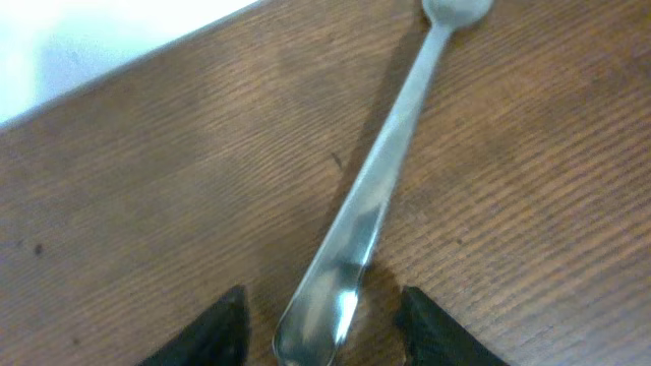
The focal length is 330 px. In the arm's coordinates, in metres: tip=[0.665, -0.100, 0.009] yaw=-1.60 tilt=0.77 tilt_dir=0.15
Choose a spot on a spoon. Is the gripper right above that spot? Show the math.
Spoon: pixel (317, 316)
Where the gripper would land: (324, 302)
Offset right in the image ≈ -0.002 m
Offset up in the image ≈ -0.004 m
Image right, in the arm's axes = (cos(yaw), sin(yaw)) = (cos(-1.60), sin(-1.60)) = (-0.029, -1.000)
Image up, in the arm's axes = (-sin(yaw), cos(yaw)) = (1.000, -0.029)
Move = offset right * image right + offset up * image up = -0.002 * (-0.029, -1.000) + (-0.004) * (1.000, -0.029) = (-0.004, 0.002) m
New position = tip + move = (0.665, -0.100) + (-0.004, 0.002) = (0.661, -0.098) m
Distance to move = sqrt((-0.004)^2 + 0.002^2) = 0.004 m
Lined up (within 0.02 m)? 0.004 < 0.02, so yes
